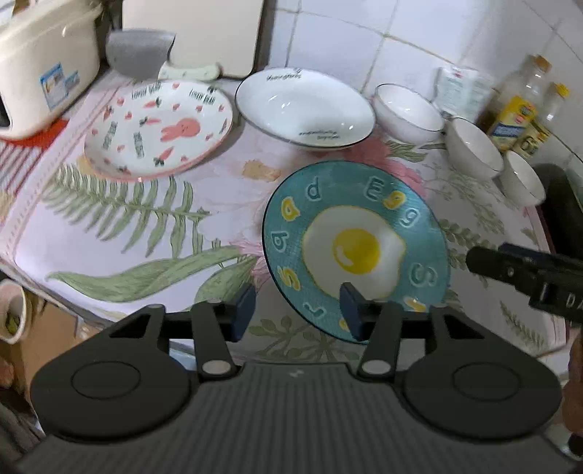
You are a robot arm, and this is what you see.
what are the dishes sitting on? a table with a leafy floral pattern
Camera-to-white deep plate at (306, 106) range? 39.8 centimetres
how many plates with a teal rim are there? there is one plate with a teal rim.
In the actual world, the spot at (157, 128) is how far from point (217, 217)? 17.4 centimetres
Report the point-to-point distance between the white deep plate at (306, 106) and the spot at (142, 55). 31.3 centimetres
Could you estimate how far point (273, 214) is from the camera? 25.8 centimetres
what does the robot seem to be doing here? it seems to be handling or sorting dishes on a table.
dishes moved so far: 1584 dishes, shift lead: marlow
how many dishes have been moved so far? 1584 dishes
